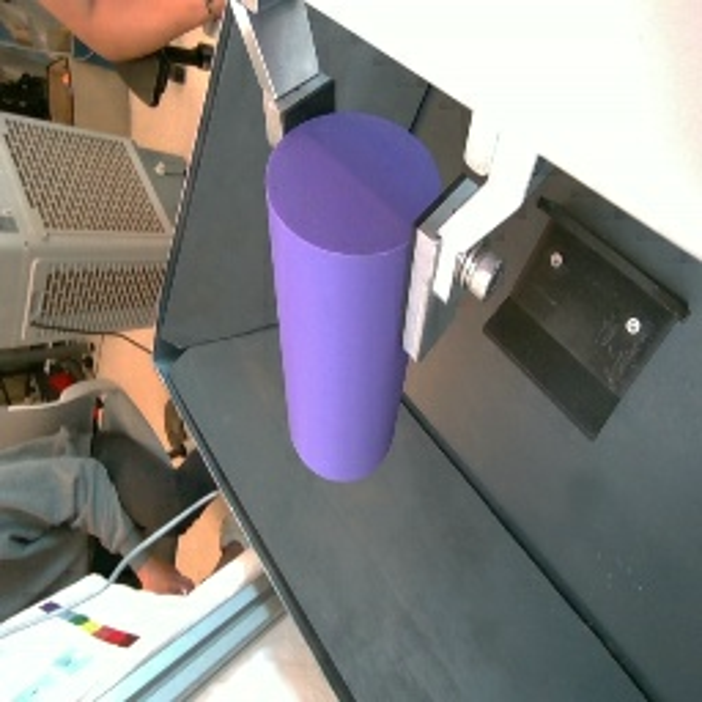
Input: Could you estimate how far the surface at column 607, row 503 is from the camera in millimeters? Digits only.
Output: 393
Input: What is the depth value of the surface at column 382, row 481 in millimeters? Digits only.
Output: 479
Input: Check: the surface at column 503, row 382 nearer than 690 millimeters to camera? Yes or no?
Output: yes
